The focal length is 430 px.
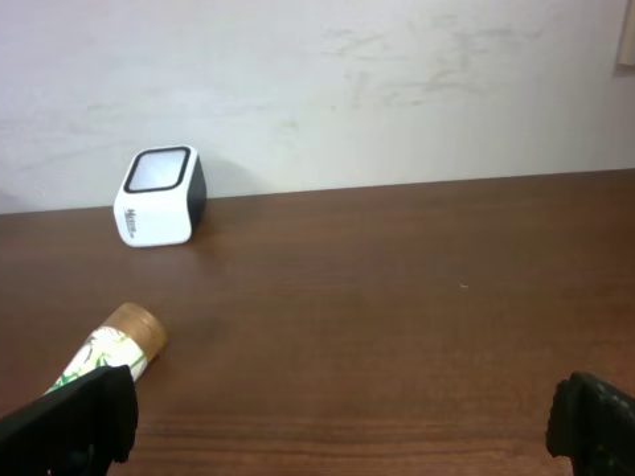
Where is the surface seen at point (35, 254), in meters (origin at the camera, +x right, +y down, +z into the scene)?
(-0.362, 0.021, 0.564)

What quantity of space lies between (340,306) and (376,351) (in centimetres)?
6.7

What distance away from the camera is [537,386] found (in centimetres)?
29.1

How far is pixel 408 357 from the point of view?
33.0 cm

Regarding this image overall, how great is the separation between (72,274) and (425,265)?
0.402 m

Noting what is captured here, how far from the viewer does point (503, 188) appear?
1.891 ft

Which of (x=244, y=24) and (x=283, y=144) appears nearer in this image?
(x=244, y=24)

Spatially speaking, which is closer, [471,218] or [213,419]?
[213,419]

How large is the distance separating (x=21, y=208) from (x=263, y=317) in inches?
20.74

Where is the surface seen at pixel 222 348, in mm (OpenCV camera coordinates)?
(-79, 93, 366)

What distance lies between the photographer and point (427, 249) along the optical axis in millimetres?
464

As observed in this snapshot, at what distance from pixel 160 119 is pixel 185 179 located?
0.125 meters

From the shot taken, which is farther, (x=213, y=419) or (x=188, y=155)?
(x=188, y=155)

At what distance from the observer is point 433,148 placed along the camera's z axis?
599mm

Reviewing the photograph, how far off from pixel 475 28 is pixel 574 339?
0.392 m

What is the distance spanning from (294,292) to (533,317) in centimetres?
21.7

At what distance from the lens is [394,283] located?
41.8cm

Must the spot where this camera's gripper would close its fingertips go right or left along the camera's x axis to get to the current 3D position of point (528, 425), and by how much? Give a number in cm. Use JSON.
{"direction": "right", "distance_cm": 13.1}

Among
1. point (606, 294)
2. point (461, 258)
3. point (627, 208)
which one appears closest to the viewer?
point (606, 294)

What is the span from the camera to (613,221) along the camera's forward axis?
0.469 meters

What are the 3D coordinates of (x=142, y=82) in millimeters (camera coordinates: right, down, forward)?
(-234, -208, 583)

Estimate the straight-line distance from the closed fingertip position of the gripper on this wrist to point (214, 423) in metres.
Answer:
0.239

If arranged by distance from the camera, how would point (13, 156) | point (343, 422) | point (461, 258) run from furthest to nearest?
point (13, 156)
point (461, 258)
point (343, 422)

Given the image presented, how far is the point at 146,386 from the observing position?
1.114ft

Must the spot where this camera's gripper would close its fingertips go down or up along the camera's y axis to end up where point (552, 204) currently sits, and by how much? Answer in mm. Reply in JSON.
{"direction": "up", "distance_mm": 77}

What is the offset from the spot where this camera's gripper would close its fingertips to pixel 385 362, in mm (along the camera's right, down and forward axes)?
(49, 62, 234)

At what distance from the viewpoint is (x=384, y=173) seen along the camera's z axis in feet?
2.044
